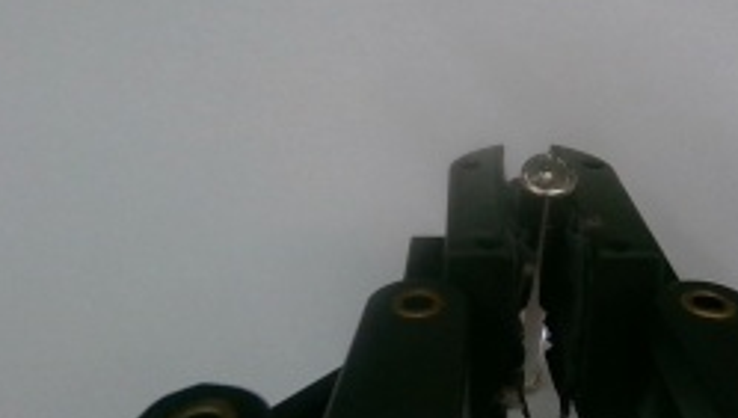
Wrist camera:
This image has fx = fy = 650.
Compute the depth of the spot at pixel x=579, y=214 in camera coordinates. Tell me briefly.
3.2 in, roughly.
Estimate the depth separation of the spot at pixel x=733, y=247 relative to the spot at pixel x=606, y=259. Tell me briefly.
Approximately 2.3 in.
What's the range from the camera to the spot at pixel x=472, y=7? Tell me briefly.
The depth is 7.1 in.
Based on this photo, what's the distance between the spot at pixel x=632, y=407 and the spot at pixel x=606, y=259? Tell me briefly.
About 0.8 in, straight-line.
